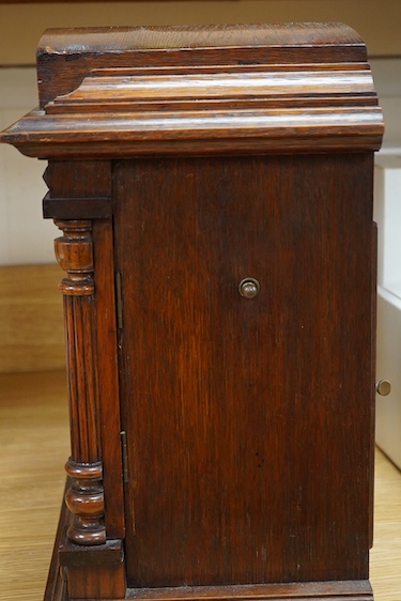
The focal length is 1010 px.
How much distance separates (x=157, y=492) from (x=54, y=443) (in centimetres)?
49

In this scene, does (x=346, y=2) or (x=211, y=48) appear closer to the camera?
(x=211, y=48)

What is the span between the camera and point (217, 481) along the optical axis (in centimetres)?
79

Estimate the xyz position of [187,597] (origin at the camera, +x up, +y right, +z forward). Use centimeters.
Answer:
(-23, -1, 79)

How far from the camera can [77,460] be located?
2.56 feet

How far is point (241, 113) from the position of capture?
0.73 m

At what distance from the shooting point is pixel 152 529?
0.79 m

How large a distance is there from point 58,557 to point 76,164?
1.08 feet

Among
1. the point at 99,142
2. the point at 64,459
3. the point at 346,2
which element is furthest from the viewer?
the point at 346,2

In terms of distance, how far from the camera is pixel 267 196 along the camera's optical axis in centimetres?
75

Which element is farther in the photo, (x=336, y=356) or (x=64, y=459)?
(x=64, y=459)

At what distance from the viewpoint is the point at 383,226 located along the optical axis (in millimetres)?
1227

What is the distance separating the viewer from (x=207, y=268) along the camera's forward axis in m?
0.76

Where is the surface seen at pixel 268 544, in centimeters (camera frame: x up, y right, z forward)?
(-19, 5, 80)

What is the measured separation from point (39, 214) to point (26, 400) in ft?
0.94

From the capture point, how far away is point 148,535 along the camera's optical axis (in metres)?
0.80

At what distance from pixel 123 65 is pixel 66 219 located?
12 cm

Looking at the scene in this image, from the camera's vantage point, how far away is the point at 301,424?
0.78m

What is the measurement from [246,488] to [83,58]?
35 centimetres

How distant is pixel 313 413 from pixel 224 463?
80 millimetres

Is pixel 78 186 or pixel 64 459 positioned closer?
pixel 78 186

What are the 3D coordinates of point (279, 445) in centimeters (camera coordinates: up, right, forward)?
(-11, 6, 79)

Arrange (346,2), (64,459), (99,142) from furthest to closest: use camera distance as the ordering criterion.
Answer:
1. (346,2)
2. (64,459)
3. (99,142)
